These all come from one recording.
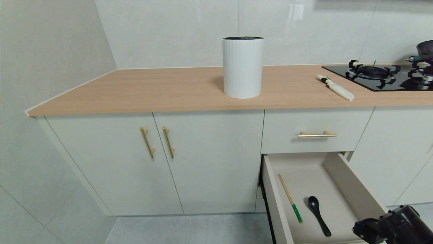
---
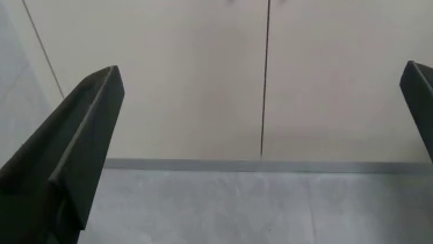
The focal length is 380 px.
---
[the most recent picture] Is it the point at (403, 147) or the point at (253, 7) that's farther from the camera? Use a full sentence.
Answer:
From the camera's viewpoint, the farther of the point at (403, 147) and the point at (253, 7) is the point at (403, 147).
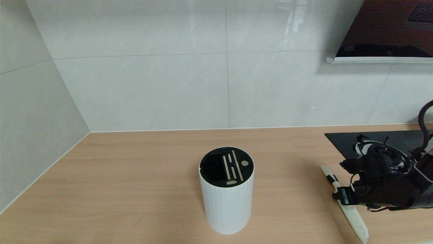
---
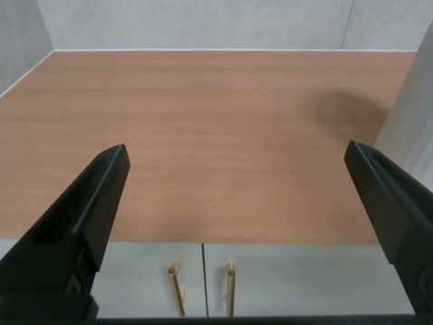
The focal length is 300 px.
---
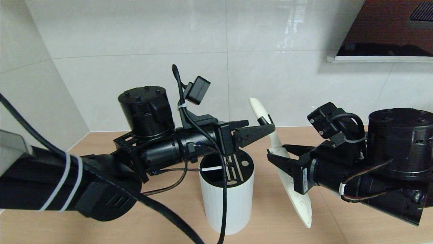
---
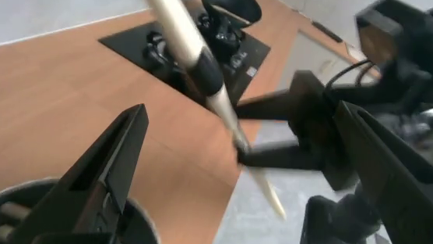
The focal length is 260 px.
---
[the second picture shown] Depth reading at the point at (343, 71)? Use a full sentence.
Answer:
Along the camera's viewing axis, the point at (343, 71) is 63.6cm out.
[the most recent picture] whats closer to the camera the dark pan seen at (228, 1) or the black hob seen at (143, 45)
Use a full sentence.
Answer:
Looking at the dark pan seen at (228, 1) and the black hob seen at (143, 45), the camera sits closer to the black hob.
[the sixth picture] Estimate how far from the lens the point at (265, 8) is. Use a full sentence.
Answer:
Along the camera's viewing axis, the point at (265, 8) is 157.8cm out.
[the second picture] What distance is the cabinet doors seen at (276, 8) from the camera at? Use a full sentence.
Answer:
The camera is separated from the cabinet doors seen at (276, 8) by 55.3cm.
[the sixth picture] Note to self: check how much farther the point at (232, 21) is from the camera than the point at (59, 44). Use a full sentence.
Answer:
The front-to-back separation from the point at (59, 44) back to the point at (232, 21) is 29.3cm.
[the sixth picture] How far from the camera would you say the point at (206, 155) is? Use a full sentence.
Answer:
The range from the camera to the point at (206, 155) is 54.0cm.
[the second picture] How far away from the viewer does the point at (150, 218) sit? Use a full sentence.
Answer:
As far as I can tell, the point at (150, 218) is 85.6cm from the camera.
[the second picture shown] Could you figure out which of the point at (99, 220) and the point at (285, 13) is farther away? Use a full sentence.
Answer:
Looking at the point at (99, 220) and the point at (285, 13), the one further back is the point at (99, 220).
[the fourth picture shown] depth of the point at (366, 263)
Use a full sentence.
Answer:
The photo places the point at (366, 263) at a depth of 34.4cm.
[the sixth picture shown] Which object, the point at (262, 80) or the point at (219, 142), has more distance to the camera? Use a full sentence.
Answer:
Comparing the point at (262, 80) with the point at (219, 142), the object at greater depth is the point at (262, 80).
